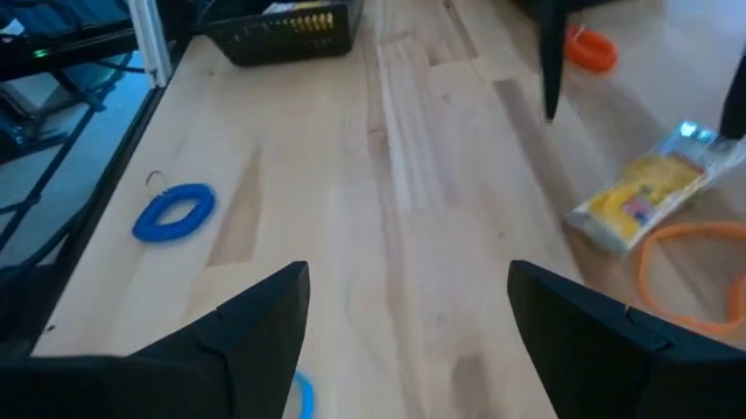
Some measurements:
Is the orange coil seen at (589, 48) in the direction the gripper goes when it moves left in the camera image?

No.

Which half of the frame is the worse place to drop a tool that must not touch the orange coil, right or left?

Right.

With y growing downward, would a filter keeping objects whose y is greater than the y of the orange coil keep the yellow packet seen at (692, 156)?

Yes.

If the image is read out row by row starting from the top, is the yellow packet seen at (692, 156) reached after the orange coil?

Yes.

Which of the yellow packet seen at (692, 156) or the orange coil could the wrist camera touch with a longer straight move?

The orange coil.

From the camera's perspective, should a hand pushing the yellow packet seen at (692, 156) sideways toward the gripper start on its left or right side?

Right.

